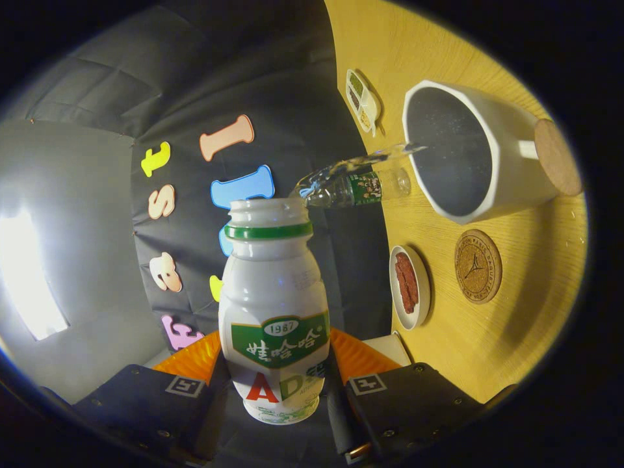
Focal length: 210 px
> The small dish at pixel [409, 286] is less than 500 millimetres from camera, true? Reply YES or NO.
YES
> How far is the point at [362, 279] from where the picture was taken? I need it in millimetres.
~669 millimetres
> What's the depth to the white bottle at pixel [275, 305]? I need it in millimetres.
~81 millimetres
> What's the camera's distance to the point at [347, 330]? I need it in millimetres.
~676 millimetres
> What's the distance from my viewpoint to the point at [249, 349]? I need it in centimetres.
~8.0 centimetres
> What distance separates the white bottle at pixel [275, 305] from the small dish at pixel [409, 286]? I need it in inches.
~13.1 inches
